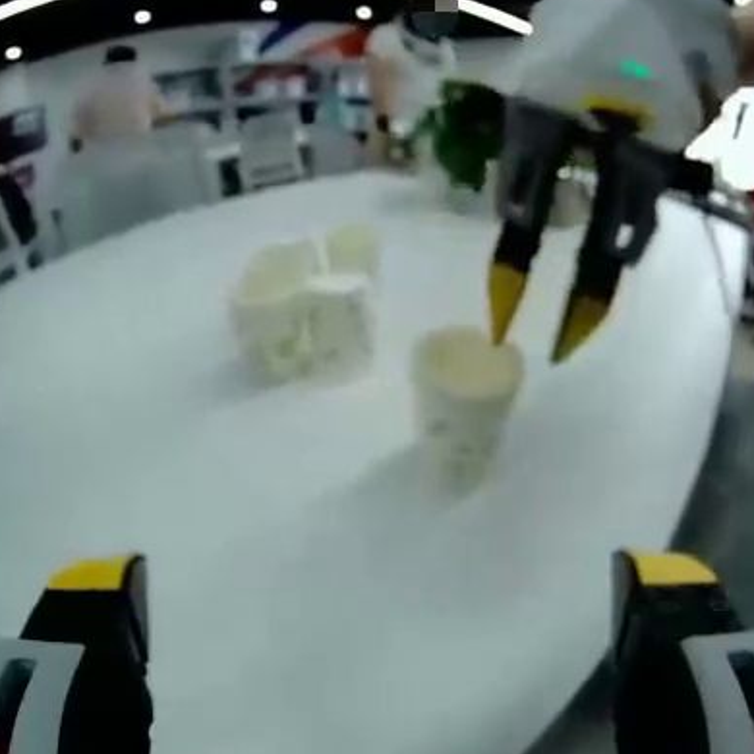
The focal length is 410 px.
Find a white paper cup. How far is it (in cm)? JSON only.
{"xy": [354, 240], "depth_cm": 44.6}
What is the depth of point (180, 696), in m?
0.156
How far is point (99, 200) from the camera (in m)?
0.837
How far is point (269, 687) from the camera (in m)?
0.167
